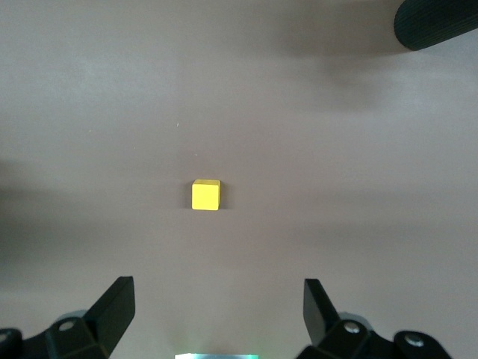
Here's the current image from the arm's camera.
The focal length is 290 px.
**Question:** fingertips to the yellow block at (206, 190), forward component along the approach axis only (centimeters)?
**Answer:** 37.8 cm

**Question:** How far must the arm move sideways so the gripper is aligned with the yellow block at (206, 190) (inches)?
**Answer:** 1.9 in left

